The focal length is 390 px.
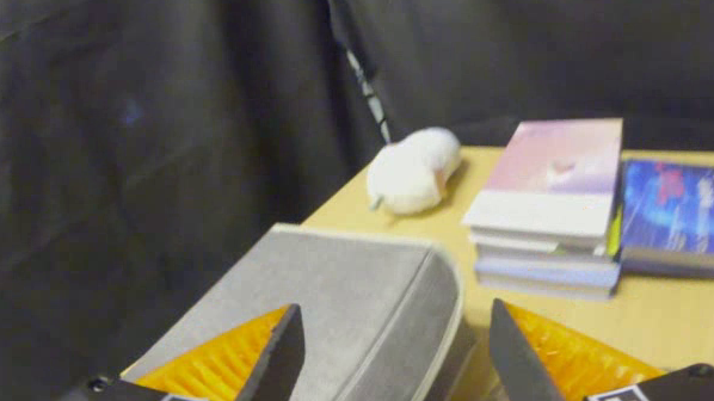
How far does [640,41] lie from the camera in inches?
19.28

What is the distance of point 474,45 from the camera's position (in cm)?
69.8

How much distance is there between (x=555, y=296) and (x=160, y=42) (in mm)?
750

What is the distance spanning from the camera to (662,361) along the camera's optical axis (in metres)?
0.246

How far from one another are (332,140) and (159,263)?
18.59 inches

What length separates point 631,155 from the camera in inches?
19.75

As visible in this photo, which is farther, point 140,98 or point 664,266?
point 140,98

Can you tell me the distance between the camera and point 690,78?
46.4 cm

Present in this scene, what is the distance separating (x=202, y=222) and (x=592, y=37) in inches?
32.05

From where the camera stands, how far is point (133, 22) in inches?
21.42

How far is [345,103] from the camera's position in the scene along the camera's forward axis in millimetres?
880

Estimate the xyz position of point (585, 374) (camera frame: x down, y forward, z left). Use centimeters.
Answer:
(6.0, 8.8, -6.3)

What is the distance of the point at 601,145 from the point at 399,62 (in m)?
0.527

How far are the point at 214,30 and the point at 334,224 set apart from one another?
47.5 centimetres

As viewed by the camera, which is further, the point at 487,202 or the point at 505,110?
the point at 505,110

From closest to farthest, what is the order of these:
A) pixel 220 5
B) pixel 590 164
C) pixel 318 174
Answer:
pixel 590 164, pixel 220 5, pixel 318 174

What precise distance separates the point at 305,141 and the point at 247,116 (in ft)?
0.493

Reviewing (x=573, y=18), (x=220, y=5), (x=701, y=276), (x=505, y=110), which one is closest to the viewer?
(x=701, y=276)

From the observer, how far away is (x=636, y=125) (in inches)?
23.23

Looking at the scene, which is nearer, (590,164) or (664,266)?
(664,266)

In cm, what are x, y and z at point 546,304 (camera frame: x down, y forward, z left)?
(13.3, 36.9, -19.6)

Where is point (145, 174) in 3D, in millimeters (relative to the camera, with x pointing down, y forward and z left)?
(-41, 616, 374)

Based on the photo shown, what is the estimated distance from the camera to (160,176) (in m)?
0.635
